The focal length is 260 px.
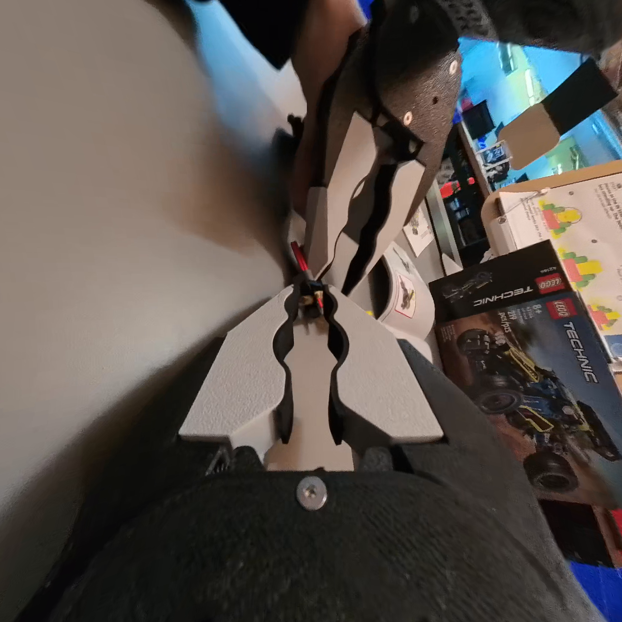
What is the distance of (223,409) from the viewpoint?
6.9 centimetres

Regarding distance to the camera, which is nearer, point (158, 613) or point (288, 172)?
point (158, 613)

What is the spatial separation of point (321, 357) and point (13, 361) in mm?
139

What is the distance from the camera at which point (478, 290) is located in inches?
13.07

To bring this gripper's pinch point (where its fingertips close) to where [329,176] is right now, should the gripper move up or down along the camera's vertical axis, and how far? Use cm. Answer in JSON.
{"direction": "up", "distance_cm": 6.0}

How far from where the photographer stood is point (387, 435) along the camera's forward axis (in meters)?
0.063

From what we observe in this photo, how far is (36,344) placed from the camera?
0.083 meters

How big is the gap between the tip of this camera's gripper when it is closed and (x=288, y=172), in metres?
0.116

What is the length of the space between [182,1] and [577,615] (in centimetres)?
32.1

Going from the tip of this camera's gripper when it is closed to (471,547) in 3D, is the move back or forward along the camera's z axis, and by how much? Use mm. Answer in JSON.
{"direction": "back", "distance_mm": 110}

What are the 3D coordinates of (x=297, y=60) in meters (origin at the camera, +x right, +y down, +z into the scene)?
(-0.009, -0.167, 0.174)

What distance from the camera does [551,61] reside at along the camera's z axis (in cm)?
440.7

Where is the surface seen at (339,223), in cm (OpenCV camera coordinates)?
(1.8, -5.4, 16.0)

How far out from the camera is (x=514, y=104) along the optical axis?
4532 mm

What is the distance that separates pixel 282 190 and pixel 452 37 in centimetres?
12.9

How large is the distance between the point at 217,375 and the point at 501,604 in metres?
0.073

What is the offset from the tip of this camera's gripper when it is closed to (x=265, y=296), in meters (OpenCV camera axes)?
(-0.027, 0.006, 0.005)

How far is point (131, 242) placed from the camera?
0.112 metres

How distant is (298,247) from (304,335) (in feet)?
0.189

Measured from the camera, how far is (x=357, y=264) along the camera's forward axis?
191 mm

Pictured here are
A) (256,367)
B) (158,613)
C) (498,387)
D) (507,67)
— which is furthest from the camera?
(507,67)

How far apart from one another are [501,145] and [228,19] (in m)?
2.179

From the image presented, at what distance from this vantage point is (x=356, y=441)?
2.83 inches

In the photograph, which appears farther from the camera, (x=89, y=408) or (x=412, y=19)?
(x=412, y=19)

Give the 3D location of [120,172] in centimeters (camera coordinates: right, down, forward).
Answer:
(-8.5, -6.2, 11.7)

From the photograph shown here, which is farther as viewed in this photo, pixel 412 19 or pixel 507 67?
pixel 507 67

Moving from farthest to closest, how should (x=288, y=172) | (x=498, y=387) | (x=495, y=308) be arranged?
1. (x=495, y=308)
2. (x=498, y=387)
3. (x=288, y=172)
